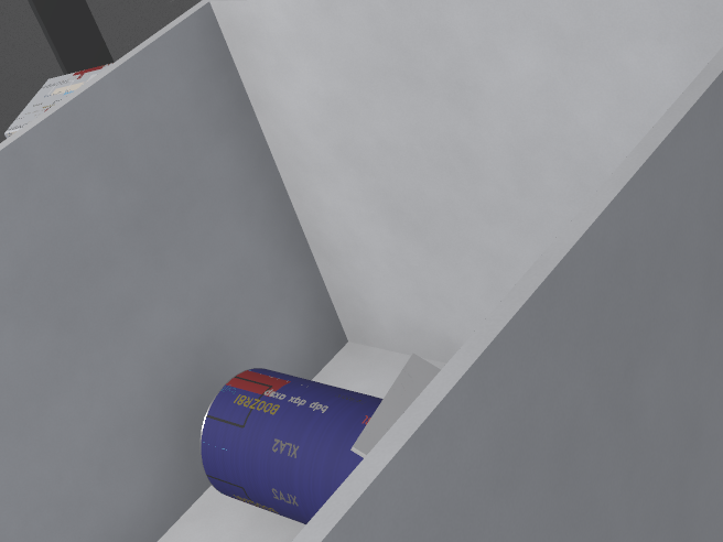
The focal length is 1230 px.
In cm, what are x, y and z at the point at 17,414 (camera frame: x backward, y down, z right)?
(-55.2, 6.5, -15.5)

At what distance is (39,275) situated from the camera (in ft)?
1.808

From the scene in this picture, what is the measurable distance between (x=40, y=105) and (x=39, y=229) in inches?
6.90

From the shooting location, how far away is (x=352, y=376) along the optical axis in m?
0.688

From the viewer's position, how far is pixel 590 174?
52.3 centimetres

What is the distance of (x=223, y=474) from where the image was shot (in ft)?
1.930

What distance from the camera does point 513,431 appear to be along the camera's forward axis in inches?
12.57

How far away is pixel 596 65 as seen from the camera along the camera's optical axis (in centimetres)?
48.6

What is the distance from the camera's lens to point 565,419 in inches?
13.32

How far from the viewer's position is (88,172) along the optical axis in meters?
0.564

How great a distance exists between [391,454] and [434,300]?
14.22 inches

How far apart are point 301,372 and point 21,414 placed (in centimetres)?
18.2

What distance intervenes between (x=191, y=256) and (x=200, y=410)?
8.1 cm

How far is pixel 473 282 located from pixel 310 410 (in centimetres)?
11.1

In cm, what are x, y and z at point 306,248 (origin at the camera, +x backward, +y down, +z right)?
(-68.1, -1.2, -3.0)

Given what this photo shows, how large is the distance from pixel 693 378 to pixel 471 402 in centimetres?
12.1

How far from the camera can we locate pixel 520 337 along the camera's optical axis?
31.6 centimetres

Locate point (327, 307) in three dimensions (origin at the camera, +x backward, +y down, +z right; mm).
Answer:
(-700, 21, -19)
